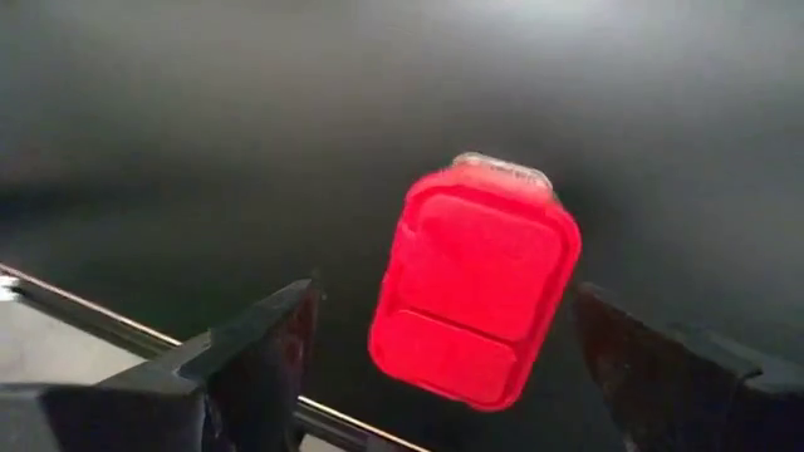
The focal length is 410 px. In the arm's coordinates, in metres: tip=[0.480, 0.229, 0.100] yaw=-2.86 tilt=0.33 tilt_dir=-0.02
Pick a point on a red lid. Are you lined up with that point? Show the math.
Red lid: pixel (478, 295)
Going straight down, the gripper lands at: (453, 288)
Error right in the picture ≈ 0.007 m
Error up in the picture ≈ -0.001 m
Picture right, in the arm's axes = (cos(yaw), sin(yaw)) = (cos(-2.86), sin(-2.86)) = (-0.961, -0.278)
Picture up, in the arm's axes = (-sin(yaw), cos(yaw)) = (0.278, -0.961)
Move = error right * picture right + error up * picture up = 0.007 * (-0.961, -0.278) + (-0.001) * (0.278, -0.961) = (-0.007, -0.001) m
Target = tip + move = (0.480, 0.229) + (-0.007, -0.001) = (0.473, 0.228) m
Distance to move = sqrt((-0.007)^2 + (-0.001)^2) = 0.007 m
Lined up (within 0.02 m)? 0.007 < 0.02, so yes
